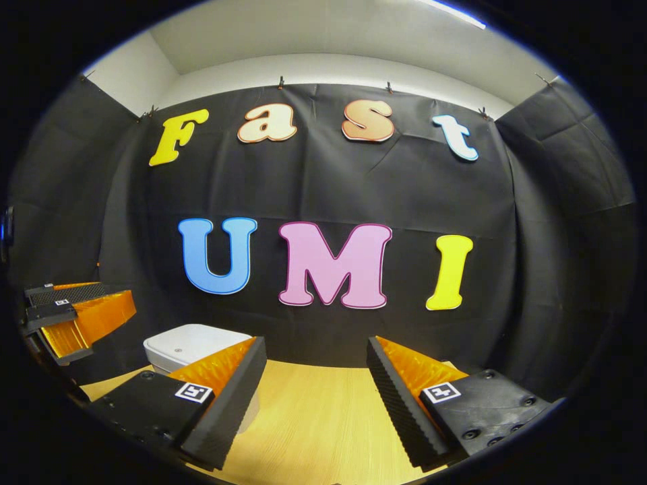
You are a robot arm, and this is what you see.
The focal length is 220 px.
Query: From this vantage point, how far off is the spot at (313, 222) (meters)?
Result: ~0.681 meters.
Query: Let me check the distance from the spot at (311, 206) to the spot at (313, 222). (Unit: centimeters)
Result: ~6.1 centimeters.
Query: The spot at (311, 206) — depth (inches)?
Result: ~27.0 inches.
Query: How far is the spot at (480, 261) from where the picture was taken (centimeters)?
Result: ~68.7 centimeters.
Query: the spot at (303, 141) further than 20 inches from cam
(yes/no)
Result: Yes.
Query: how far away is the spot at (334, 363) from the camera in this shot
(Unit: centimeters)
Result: ~70.6 centimeters.
